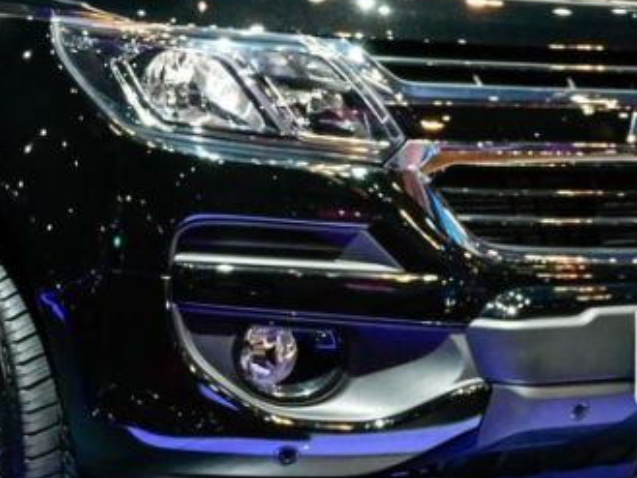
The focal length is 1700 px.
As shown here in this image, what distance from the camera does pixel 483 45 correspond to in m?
2.63

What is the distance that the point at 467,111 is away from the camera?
8.41 ft

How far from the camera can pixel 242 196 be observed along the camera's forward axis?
2435 mm

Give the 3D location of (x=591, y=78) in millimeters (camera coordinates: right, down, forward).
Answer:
(428, -254, 2732)

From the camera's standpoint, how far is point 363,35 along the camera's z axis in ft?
8.40

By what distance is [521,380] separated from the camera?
2.49 m

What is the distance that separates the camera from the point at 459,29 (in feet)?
8.63

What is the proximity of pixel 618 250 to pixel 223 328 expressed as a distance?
0.65m

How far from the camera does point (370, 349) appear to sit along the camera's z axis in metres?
2.47

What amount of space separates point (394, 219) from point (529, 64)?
0.38 metres

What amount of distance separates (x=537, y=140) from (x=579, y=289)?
233 millimetres

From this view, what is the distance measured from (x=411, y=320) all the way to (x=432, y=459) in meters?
0.22

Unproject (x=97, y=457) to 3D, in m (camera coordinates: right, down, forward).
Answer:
(-0.32, 0.32, 2.50)

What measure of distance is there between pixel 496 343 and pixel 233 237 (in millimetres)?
404

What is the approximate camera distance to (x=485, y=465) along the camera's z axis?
8.56ft

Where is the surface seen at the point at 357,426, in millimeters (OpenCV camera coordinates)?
(53, 266, 2454)

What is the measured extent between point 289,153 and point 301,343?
0.28m

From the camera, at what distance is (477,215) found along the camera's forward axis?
8.40 feet
